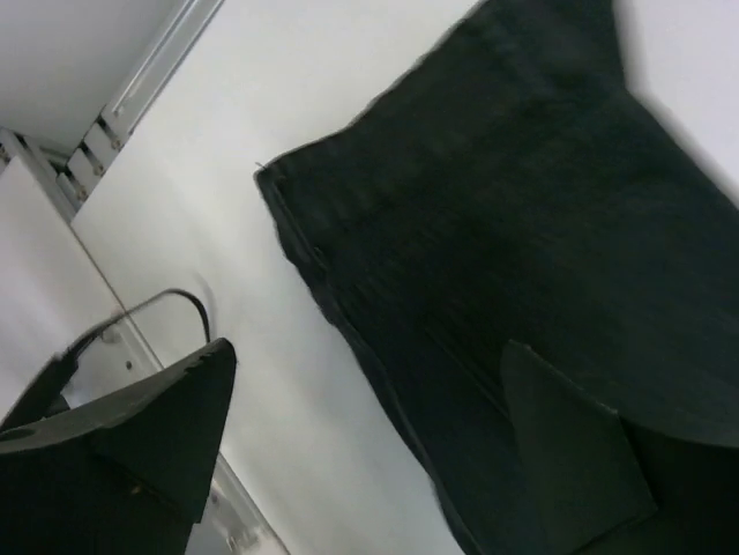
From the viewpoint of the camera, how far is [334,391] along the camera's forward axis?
0.281 meters

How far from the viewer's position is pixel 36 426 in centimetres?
8.3

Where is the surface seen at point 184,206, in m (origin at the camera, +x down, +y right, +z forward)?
(-0.055, -0.142, 0.337)

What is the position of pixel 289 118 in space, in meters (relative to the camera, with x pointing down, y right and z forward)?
(-0.110, -0.059, 0.309)

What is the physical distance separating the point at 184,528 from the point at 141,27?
43.1 cm

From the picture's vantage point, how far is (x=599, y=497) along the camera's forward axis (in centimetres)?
8.9

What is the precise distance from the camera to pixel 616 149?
207 millimetres

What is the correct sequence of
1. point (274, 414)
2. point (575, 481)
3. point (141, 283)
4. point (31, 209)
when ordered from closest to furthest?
point (575, 481) < point (274, 414) < point (141, 283) < point (31, 209)

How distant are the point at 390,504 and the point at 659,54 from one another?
0.282 metres

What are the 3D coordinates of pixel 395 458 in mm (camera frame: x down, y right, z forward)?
(103, 12, 263)

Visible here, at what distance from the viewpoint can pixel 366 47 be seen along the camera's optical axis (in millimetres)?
291

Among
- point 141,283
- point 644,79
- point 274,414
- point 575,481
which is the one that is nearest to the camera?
point 575,481

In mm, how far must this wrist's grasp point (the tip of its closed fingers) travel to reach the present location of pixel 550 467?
63

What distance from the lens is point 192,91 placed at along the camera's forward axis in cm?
34.4

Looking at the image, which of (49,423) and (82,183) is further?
(82,183)

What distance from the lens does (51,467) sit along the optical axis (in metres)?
0.064

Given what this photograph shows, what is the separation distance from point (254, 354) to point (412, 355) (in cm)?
11.8

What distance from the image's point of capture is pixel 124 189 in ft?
1.192

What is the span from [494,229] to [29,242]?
0.400 meters

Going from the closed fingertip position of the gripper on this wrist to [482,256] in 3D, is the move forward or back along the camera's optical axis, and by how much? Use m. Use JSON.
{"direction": "forward", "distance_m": 0.082}

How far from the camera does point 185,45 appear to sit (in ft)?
1.165

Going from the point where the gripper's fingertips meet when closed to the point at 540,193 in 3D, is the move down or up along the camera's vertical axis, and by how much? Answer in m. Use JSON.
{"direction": "up", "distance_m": 0.065}

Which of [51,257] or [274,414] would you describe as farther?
[51,257]

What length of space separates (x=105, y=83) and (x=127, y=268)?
19.2 cm

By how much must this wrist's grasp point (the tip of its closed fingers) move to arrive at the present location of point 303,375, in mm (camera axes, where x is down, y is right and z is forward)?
(37, -44, 141)

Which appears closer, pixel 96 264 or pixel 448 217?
pixel 448 217

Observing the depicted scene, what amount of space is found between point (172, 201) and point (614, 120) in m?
0.297
